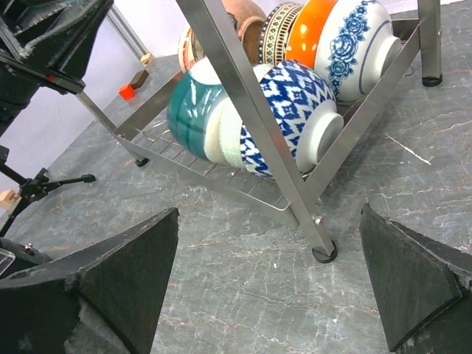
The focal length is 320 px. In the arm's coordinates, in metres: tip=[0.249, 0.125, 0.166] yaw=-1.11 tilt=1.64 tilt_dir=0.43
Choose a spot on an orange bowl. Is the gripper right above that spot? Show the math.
Orange bowl: pixel (307, 29)
Going straight down, the gripper lands at: (345, 325)
Error right in the image ≈ 0.032 m (measured in the arm's xy plane; from this camera angle, the point appears left of the landing spot)
Error up in the image ≈ 0.235 m
Image right, in the arm's axes = (cos(yaw), sin(yaw)) = (cos(-1.11), sin(-1.11)) = (0.445, -0.896)
Image up, in the arm's axes = (-sin(yaw), cos(yaw)) = (0.896, 0.445)
Move = error right × image right + error up × image up = 0.032 × (0.445, -0.896) + 0.235 × (0.896, 0.445) = (0.225, 0.076) m
New position = tip + move = (0.249, 0.125) + (0.225, 0.076) = (0.474, 0.201) m
Distance to move = √(0.225² + 0.076²) = 0.237 m
Lined up (within 0.02 m)? 0.237 ≥ 0.02, so no
